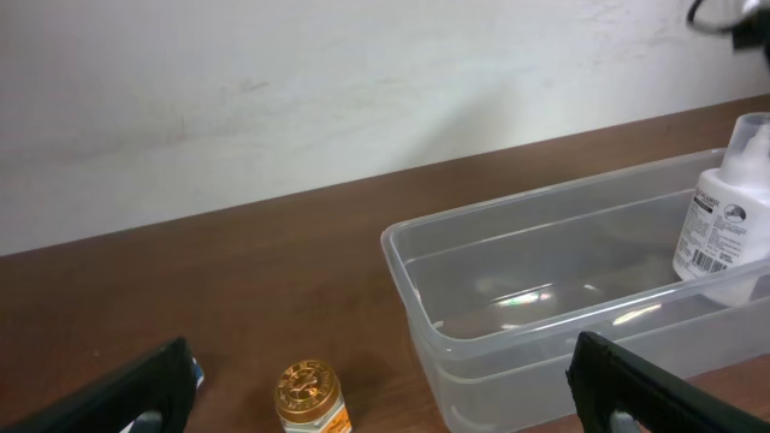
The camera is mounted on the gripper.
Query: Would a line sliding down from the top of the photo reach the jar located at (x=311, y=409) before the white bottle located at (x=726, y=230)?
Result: No
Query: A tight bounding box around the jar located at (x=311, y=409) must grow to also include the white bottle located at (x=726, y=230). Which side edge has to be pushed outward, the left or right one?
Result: Right
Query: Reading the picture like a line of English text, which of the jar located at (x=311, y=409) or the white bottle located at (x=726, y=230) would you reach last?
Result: The white bottle
